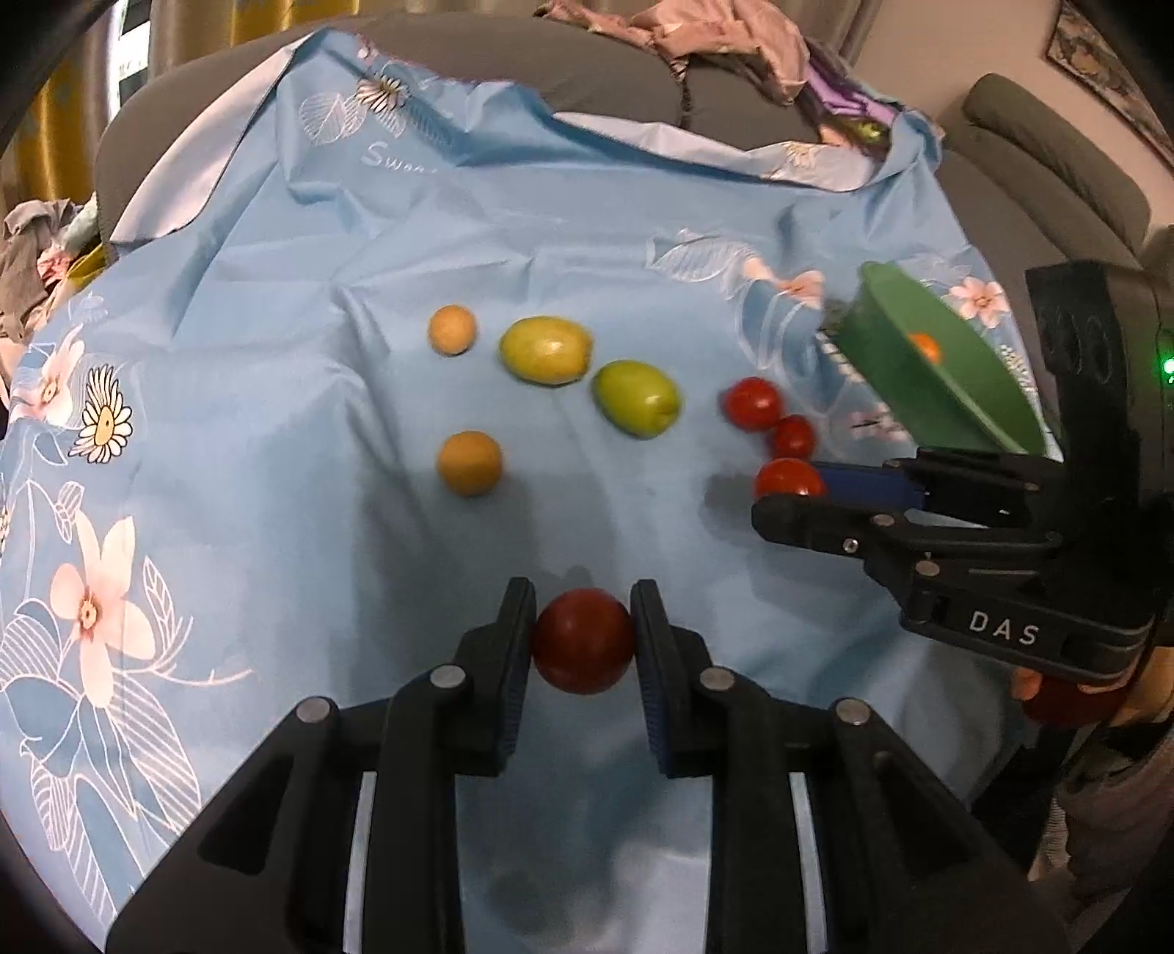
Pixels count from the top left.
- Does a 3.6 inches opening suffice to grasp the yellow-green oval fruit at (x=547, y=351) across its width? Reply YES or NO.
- YES
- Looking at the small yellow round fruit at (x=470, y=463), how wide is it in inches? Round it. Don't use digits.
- one inch
